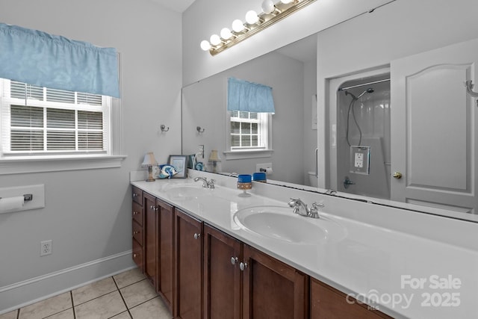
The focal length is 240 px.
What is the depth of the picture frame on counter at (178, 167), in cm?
253.1
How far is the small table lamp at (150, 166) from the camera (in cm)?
236.9
